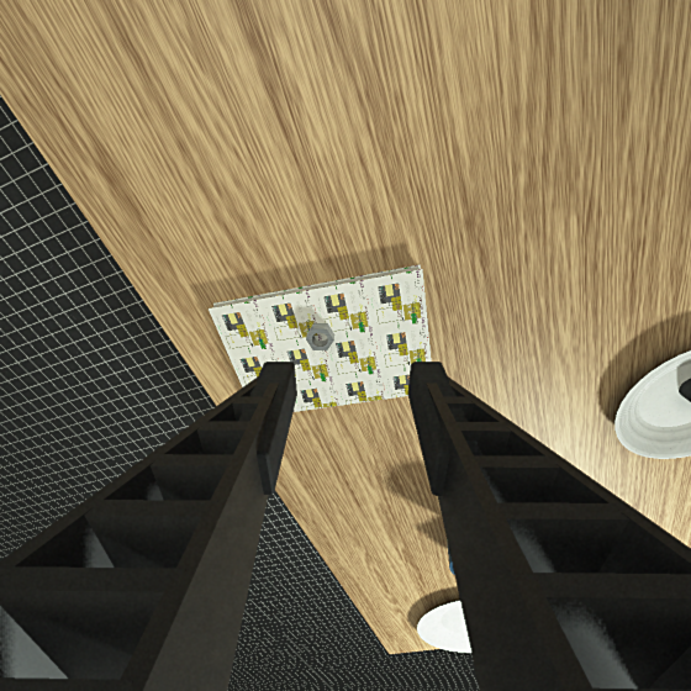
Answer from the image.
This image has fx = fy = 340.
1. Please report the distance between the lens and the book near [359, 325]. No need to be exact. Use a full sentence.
The camera is separated from the book near [359, 325] by 36 centimetres.
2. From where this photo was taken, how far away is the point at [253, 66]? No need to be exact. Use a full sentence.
From the lens, the point at [253, 66] is about 27 centimetres away.
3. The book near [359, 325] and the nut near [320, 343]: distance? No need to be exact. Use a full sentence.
From the book near [359, 325] to the nut near [320, 343] it is 5 centimetres.
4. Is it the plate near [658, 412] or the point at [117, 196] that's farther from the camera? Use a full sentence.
Given the plate near [658, 412] and the point at [117, 196], the farther one from the lens is the plate near [658, 412].
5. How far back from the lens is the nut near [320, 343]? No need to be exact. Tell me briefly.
The scene depth at the nut near [320, 343] is 36 centimetres.
